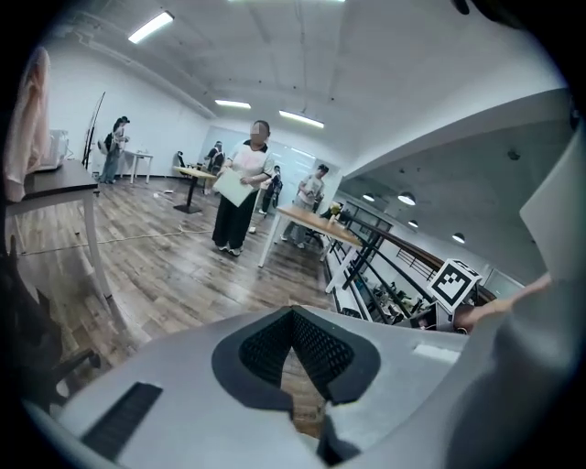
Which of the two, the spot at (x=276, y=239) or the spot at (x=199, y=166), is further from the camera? The spot at (x=199, y=166) is more distant.
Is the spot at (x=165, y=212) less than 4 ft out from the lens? nope
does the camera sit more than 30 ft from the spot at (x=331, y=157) nope
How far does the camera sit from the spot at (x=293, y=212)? I'd estimate 5.0 ft.
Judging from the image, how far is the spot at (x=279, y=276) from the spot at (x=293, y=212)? They're about 2.5 ft apart.
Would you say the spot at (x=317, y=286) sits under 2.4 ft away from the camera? nope
